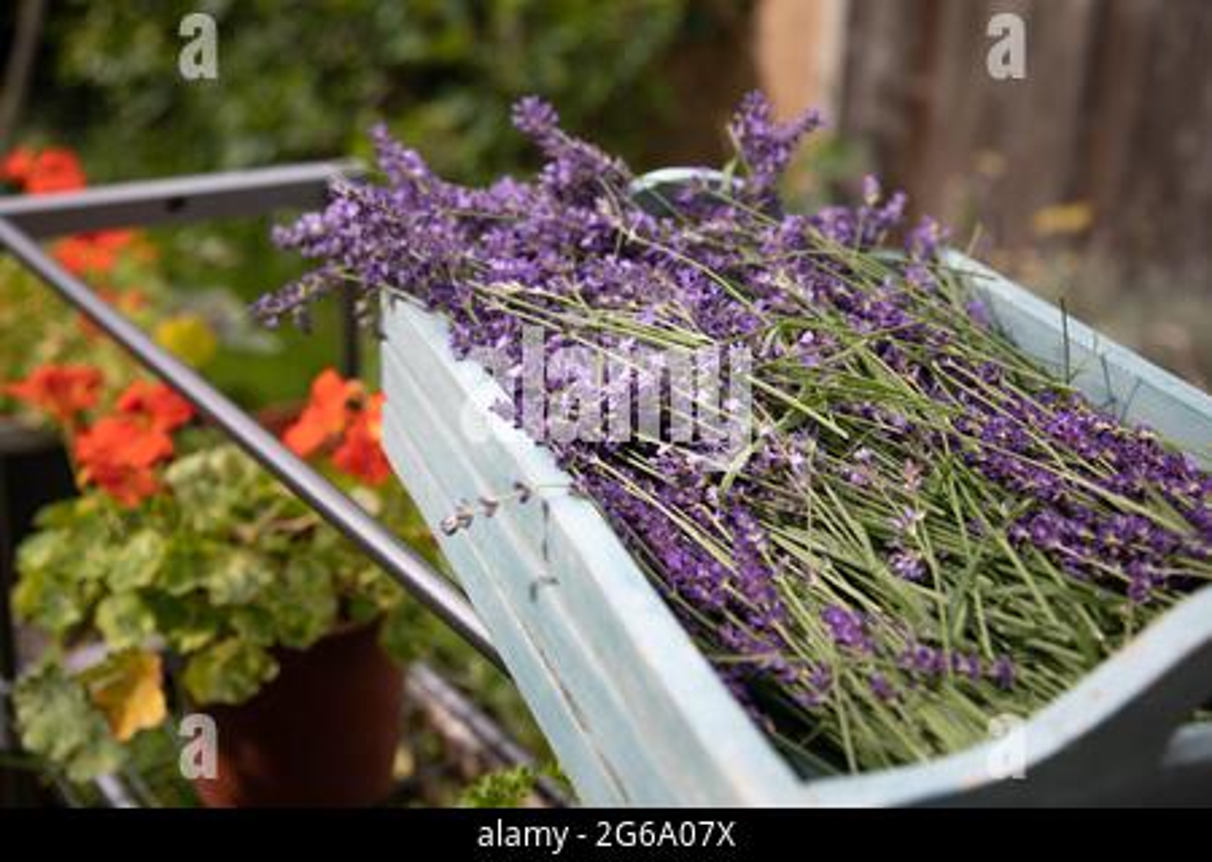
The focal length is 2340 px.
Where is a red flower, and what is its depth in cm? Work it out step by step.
Pixel: (133, 443)
Opposite edges: (101, 486), (171, 389)
Apparent size = sqrt((171 - 101)**2 + (486 - 389)**2) = 120 px
True size ~ 8.6 cm
Depth = focal length * true size / apparent size = 2340 * 8.6 / 120 = 167.7 cm
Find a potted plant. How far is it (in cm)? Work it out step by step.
Pixel: (219, 604)
Opposite edges: (74, 421), (375, 798)
Apparent size = sqrt((375 - 74)**2 + (798 - 421)**2) = 482 px
True size ~ 34.2 cm
Depth = focal length * true size / apparent size = 2340 * 34.2 / 482 = 166.0 cm
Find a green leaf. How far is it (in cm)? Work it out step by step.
Pixel: (65, 725)
Opposite edges: (22, 677), (106, 771)
Apparent size = sqrt((106 - 22)**2 + (771 - 677)**2) = 126 px
True size ~ 8.9 cm
Depth = focal length * true size / apparent size = 2340 * 8.9 / 126 = 165.3 cm
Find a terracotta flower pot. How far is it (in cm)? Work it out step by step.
Pixel: (313, 731)
Opposite edges: (208, 806), (397, 666)
Apparent size = sqrt((397 - 208)**2 + (806 - 666)**2) = 235 px
True size ~ 16.7 cm
Depth = focal length * true size / apparent size = 2340 * 16.7 / 235 = 166.3 cm
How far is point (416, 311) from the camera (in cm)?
133.1
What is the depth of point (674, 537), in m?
1.175
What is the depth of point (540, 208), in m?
1.377
